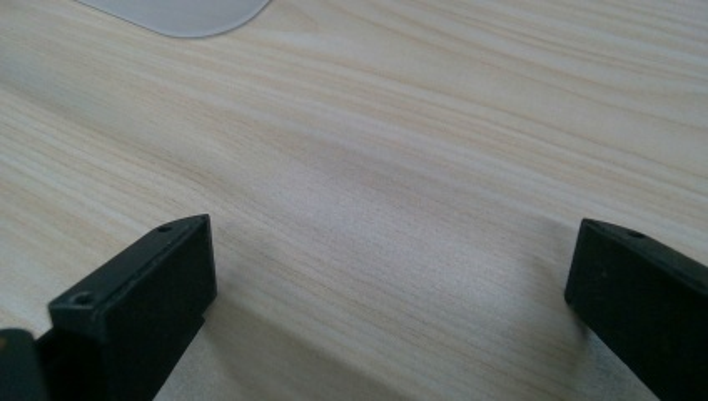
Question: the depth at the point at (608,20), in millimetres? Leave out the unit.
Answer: 147

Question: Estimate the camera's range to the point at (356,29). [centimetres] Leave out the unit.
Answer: 14.4

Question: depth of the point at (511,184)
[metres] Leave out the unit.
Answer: 0.114

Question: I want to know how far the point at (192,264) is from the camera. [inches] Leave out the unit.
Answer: 2.8

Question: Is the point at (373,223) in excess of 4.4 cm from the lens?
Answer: yes

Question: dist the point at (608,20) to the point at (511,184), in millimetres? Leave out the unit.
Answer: 93

